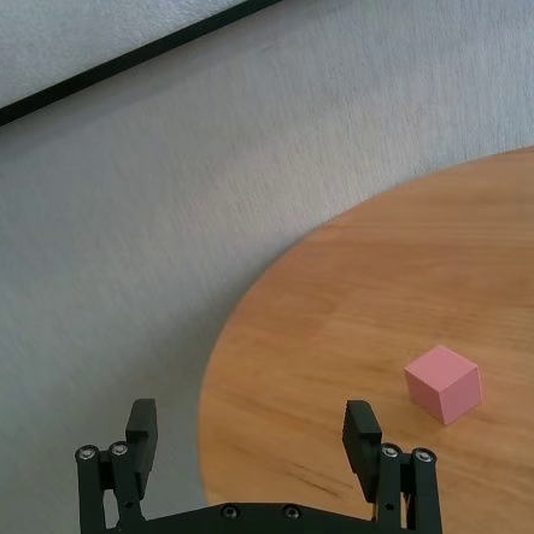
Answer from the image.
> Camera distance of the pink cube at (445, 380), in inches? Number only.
10.9
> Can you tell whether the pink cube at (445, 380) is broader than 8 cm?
no
